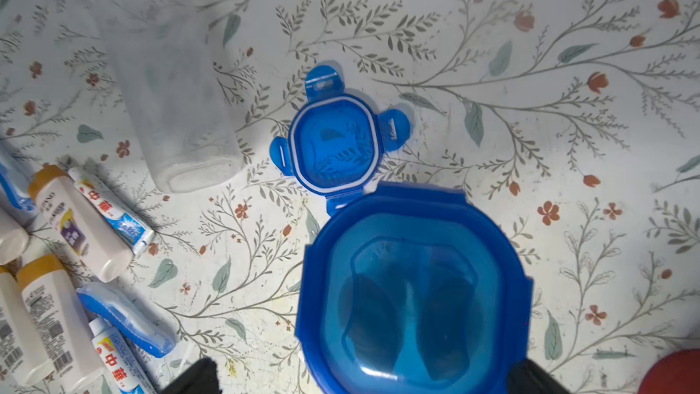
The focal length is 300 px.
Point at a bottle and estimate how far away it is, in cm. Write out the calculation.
Location: (65, 207)
Edges: (36, 173), (120, 273)
Span in pixels = sqrt((120 - 36)^2 + (273 - 173)^2) = 131 px
Real span ≈ 12.4 cm
Depth = focal length * real span / span in pixels = 300 * 12.4 / 131 = 28.4 cm
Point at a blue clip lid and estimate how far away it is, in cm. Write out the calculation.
Location: (341, 138)
Edges: (297, 179), (362, 100)
Span in pixels = sqrt((362 - 297)^2 + (179 - 100)^2) = 102 px
Real span ≈ 8.6 cm
Depth = focal length * real span / span in pixels = 300 * 8.6 / 102 = 25.3 cm
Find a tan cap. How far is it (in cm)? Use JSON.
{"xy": [50, 171], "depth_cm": 28.9}
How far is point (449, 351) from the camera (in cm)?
11.1
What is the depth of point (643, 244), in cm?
23.4
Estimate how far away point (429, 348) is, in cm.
11.2
